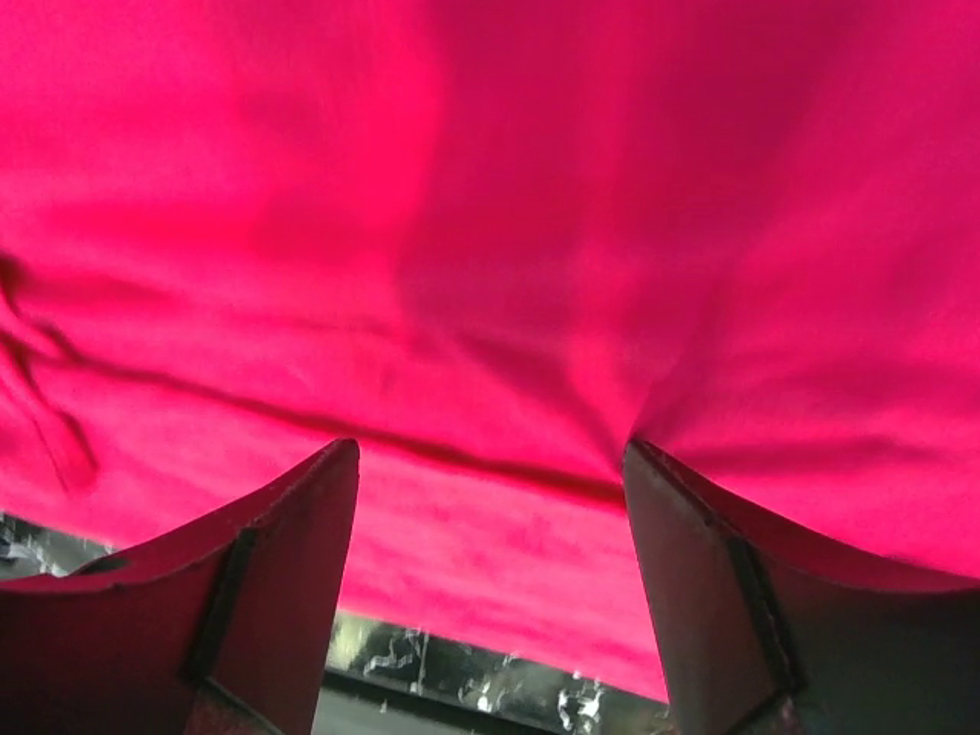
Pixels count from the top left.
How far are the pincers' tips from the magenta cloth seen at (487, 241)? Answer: approx 55 mm
